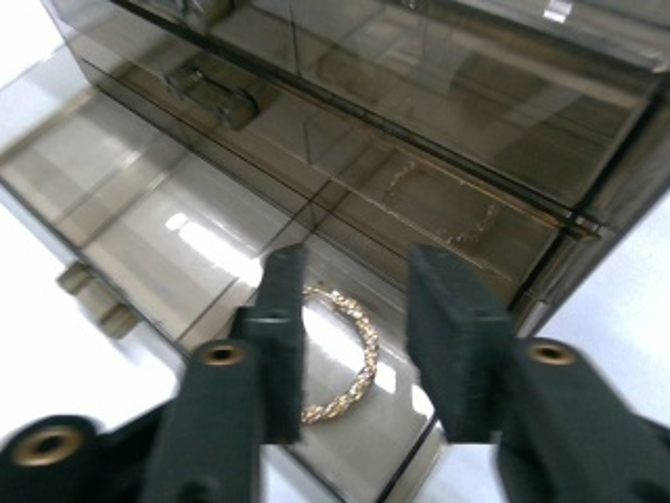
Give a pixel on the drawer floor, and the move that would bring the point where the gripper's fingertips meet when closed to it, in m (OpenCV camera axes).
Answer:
(135, 242), offset (-0.085, -0.010, 0.067)

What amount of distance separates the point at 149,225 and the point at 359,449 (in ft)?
0.389

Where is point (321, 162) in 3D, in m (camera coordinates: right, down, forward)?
(-0.004, -0.027, 0.138)

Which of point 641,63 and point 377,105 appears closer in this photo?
point 641,63

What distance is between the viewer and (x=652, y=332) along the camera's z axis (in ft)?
0.496

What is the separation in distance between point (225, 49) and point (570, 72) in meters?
0.092

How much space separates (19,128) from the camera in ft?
0.716

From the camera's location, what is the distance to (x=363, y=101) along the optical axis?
0.351 feet

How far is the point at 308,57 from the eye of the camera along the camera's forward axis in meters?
0.108

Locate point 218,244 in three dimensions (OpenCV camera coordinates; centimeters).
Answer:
(-4.6, -0.3, 17.7)

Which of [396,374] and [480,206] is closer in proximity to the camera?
[480,206]

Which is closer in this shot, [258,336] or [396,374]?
[258,336]

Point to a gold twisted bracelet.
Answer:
(350, 355)

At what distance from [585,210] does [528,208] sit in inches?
0.45

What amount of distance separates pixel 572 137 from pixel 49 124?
233mm

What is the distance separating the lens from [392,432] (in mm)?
138

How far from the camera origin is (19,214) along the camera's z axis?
0.190m

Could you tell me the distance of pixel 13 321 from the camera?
16.4 centimetres

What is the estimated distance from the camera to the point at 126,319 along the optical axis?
143mm
